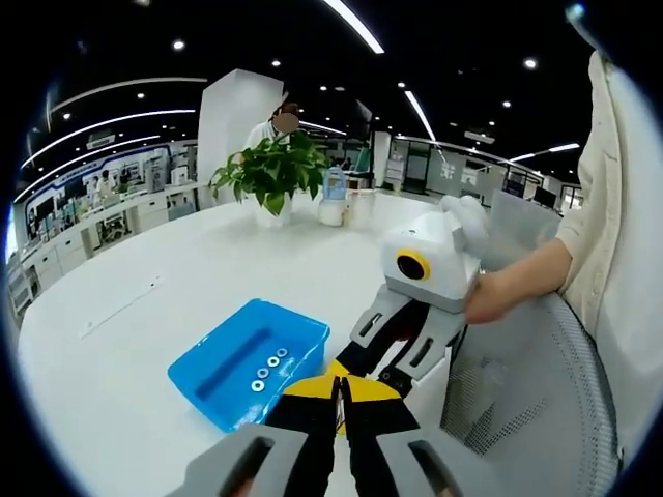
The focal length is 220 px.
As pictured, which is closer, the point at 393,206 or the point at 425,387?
the point at 425,387

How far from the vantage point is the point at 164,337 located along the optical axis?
0.817 feet

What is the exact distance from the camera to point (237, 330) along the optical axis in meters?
0.254

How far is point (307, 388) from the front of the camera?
0.289ft

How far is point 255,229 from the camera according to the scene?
27.65 inches

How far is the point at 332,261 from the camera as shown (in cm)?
52.5

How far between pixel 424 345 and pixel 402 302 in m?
0.044

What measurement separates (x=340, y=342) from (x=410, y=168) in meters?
5.541

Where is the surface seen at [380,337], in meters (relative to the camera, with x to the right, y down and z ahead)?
(0.031, 0.057, 0.175)

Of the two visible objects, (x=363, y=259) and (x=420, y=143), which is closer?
(x=363, y=259)

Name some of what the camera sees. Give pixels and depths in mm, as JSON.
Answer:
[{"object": "washers", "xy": [262, 373], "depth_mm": 234}, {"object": "container", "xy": [202, 388], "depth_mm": 189}]

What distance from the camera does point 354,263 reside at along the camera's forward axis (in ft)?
1.723

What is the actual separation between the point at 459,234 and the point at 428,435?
12.4 cm

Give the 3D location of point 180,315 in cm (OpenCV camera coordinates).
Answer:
(-28.8, 8.3, 30.0)

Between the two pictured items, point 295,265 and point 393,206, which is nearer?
point 295,265

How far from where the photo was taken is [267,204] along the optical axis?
0.613m

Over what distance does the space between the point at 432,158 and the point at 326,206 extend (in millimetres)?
5050

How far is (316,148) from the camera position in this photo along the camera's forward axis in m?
0.647
